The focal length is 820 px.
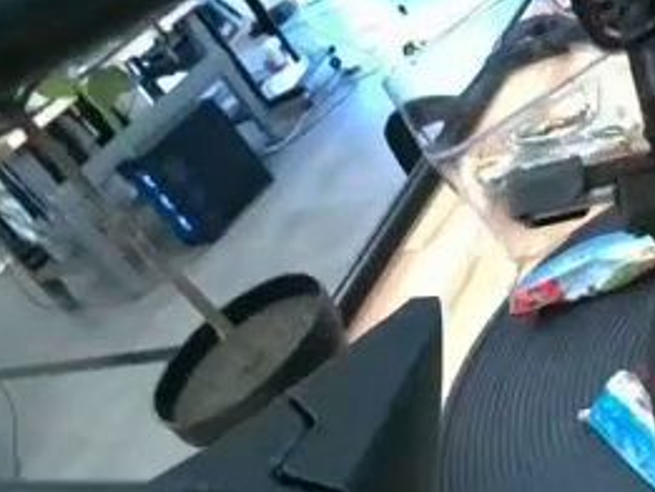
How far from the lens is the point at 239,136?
12.343ft

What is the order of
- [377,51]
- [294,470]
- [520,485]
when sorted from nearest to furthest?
[294,470] → [520,485] → [377,51]

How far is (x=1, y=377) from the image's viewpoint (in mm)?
3883

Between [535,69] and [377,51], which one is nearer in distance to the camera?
[535,69]

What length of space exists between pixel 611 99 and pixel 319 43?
4323mm

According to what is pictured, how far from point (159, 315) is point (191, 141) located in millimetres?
762

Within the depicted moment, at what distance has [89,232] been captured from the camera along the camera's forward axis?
375.1 cm

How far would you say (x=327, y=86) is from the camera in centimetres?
446.8

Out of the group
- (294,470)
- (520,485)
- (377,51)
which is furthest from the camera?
(377,51)

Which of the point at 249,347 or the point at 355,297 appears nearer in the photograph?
the point at 249,347

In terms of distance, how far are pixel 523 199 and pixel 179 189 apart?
3.347m

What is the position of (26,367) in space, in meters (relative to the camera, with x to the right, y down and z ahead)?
(-1.264, 0.515, 3.811)

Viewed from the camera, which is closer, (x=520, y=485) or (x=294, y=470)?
(x=294, y=470)

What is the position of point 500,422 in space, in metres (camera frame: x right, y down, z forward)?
(0.097, 0.099, 0.451)

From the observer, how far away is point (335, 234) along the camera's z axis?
9.824 ft

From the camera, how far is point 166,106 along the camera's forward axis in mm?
3775

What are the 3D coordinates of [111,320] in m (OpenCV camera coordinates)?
(-0.879, 0.304, 3.649)

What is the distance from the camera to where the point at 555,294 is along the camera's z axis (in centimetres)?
48.6

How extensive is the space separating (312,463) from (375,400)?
0.012 m

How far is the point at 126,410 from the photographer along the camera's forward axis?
2886 millimetres

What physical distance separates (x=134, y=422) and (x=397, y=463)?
2833 millimetres

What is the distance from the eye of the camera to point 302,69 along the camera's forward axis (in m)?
4.550

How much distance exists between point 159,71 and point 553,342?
12.262 feet
